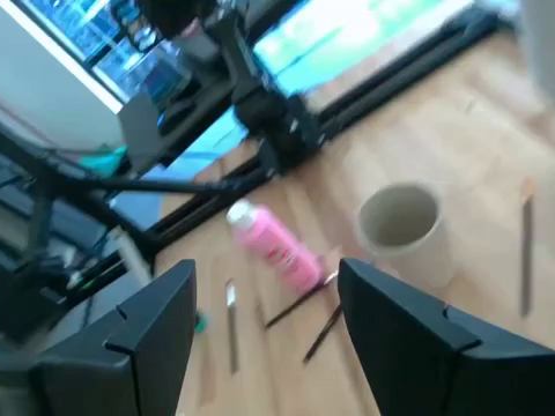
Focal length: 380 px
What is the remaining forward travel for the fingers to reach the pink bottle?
29.8 cm.
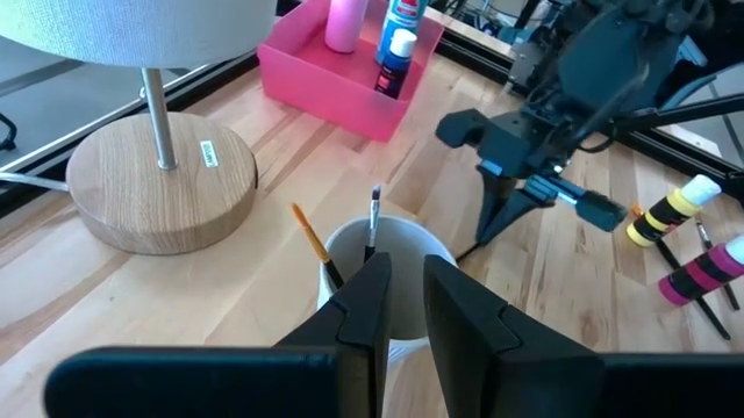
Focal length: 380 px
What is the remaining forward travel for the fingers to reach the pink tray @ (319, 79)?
34.5 cm.
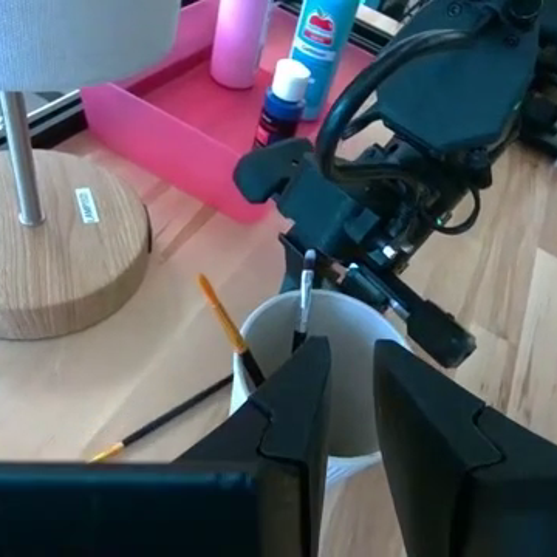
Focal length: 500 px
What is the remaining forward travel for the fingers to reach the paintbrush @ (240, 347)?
7.9 cm.
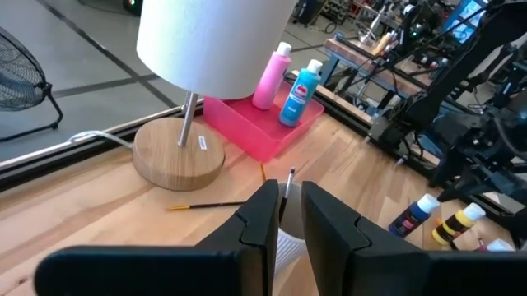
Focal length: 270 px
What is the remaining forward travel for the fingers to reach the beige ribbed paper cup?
13.2 cm.
